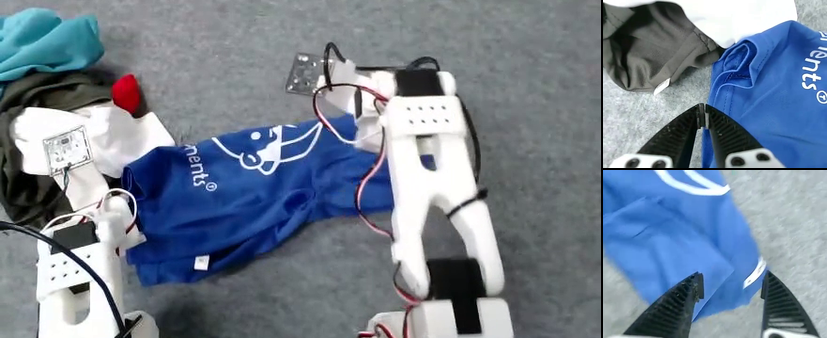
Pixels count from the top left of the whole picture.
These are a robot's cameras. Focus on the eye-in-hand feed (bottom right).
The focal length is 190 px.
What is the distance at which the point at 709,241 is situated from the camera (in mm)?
196

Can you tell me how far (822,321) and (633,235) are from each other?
292mm

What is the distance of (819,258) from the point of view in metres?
0.246

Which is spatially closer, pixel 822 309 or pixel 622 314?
pixel 622 314

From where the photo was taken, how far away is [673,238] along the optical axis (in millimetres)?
184

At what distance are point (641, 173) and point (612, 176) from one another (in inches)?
0.87

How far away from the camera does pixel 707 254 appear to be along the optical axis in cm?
20.0

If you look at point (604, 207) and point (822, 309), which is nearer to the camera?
point (604, 207)

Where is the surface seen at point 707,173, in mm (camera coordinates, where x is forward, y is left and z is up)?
(172, 7, 73)

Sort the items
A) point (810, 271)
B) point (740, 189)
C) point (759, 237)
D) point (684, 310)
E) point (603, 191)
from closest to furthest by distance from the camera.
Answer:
point (684, 310) → point (603, 191) → point (740, 189) → point (759, 237) → point (810, 271)

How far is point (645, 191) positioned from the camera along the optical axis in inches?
6.39

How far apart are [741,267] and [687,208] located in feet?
0.297

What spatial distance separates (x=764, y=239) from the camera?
214 mm

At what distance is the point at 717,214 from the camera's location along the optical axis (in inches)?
7.41

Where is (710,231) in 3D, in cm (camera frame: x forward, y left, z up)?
(19.3, 0.4, 2.3)

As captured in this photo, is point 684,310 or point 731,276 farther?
point 731,276

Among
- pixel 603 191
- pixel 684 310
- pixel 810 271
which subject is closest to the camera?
pixel 684 310

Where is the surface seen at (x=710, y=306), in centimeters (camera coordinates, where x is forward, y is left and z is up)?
(22.5, 0.5, -6.3)

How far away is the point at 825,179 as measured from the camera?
20.7 centimetres

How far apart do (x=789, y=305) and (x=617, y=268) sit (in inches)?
6.10

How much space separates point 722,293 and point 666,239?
3.64 inches

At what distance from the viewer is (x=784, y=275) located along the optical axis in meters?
0.241

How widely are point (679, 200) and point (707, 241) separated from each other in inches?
1.92
